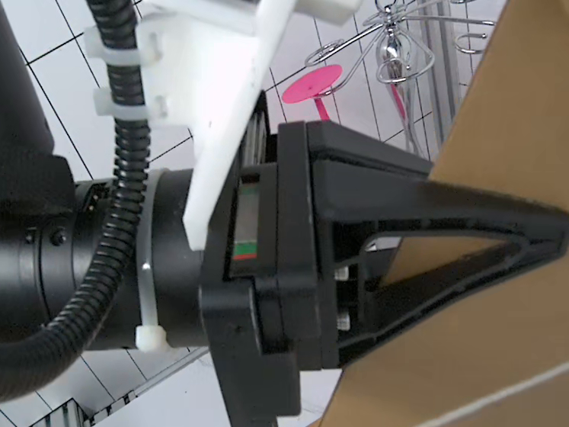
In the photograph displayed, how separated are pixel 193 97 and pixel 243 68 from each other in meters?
0.018

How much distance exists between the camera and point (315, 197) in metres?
0.146

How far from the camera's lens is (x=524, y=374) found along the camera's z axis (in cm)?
20.2

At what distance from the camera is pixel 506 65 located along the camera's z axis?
13.5 centimetres

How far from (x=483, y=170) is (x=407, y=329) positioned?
5.2 centimetres

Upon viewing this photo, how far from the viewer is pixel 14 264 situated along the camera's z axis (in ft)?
0.518

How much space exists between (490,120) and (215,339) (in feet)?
0.292

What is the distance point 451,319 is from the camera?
18.3 cm

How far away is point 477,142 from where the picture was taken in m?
0.148

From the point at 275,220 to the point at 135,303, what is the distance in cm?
5.4

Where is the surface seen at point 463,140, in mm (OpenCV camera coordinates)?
(47, -18, 148)

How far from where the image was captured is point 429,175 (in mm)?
156

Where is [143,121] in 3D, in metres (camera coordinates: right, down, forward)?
(-0.039, -0.023, 0.136)

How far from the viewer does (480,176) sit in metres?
0.154

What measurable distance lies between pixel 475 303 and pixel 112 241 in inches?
4.77

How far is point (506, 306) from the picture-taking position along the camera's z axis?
0.596ft

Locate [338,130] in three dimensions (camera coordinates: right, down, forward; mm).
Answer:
(16, -24, 169)

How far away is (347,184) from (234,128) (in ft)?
0.136
